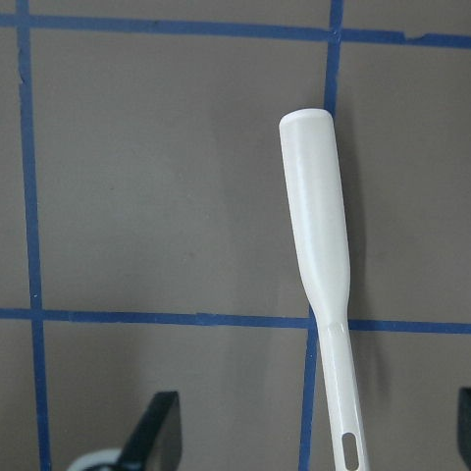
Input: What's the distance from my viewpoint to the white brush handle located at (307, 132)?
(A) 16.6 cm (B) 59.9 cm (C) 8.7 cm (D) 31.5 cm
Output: (D) 31.5 cm
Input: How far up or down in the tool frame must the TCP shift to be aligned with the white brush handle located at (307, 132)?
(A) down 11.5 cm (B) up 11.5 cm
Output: (B) up 11.5 cm
